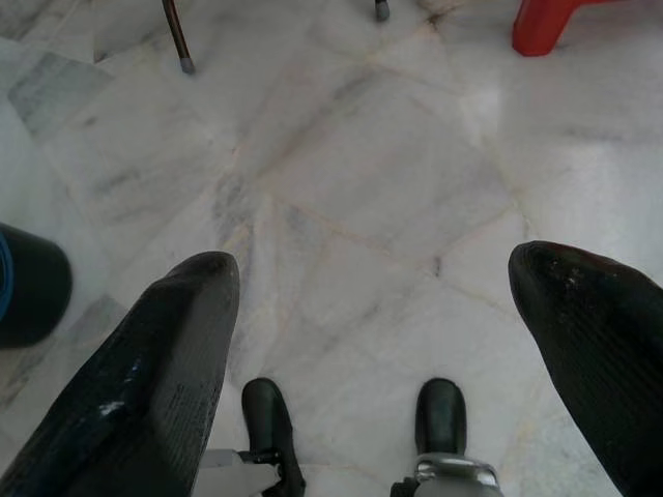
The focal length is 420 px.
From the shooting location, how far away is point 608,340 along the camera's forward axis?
6.7 centimetres

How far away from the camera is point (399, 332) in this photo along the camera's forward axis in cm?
65.2

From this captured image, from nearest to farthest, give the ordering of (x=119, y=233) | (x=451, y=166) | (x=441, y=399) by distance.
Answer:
(x=441, y=399) < (x=451, y=166) < (x=119, y=233)

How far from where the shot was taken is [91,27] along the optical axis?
95.7 cm

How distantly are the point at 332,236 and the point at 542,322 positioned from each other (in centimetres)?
62.8

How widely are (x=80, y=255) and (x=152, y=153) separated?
0.817ft

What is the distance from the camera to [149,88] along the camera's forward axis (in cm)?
88.6

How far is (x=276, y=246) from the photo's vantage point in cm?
73.1

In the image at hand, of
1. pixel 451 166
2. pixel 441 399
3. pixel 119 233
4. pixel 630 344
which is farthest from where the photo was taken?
pixel 119 233

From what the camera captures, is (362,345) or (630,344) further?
(362,345)

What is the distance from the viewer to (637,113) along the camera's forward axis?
0.658 meters

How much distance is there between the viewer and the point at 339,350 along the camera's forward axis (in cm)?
66.7

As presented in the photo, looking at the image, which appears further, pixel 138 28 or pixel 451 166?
pixel 138 28

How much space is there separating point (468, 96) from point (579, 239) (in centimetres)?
29.7

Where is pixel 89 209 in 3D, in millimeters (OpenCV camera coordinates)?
(-494, -81, 858)

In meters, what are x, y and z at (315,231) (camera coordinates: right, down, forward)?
(-0.028, -0.030, 0.721)

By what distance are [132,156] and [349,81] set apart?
1.526 ft

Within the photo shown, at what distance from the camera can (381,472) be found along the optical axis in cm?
61.6

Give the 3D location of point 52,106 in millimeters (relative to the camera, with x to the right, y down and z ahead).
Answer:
(-624, -321, 937)

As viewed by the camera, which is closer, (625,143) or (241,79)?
(625,143)

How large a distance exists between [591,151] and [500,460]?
482mm

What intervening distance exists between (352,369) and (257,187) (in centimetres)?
36.0

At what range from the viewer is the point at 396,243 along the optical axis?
686 millimetres
